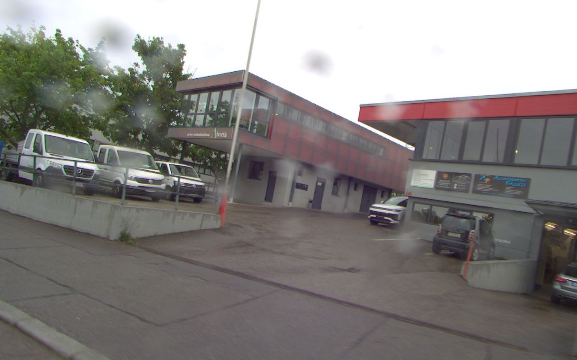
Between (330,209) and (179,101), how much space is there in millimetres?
14289

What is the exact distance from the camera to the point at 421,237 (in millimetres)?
17531

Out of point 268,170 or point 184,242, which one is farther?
point 268,170

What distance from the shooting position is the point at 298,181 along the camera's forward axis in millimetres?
25057

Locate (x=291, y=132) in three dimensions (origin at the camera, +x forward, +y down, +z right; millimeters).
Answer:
(23711, -2766, 259)

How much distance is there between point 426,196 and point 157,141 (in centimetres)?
2020

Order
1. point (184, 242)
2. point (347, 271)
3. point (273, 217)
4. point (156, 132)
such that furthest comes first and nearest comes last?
point (156, 132) > point (273, 217) > point (184, 242) > point (347, 271)

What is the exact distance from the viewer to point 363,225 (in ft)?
65.4

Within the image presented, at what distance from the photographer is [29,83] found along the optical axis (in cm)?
1886

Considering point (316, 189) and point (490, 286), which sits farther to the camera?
point (316, 189)

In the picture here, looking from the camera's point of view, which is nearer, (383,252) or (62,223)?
(62,223)

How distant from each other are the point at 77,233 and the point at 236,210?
9.74 metres

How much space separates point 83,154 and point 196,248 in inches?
446

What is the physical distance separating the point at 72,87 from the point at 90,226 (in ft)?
45.2

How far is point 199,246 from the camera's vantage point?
8.63 meters

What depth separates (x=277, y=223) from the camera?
1545 cm

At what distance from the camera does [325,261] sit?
8.99 m

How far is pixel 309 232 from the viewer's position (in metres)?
14.2

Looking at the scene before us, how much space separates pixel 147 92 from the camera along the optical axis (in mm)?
27116

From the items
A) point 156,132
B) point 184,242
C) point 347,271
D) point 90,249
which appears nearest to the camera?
point 90,249

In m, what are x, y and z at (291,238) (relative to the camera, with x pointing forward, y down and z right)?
(11.85, 1.76, 0.12)

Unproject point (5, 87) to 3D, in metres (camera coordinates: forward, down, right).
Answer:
(18.14, -3.95, -12.62)

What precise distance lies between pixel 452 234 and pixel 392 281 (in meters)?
6.68
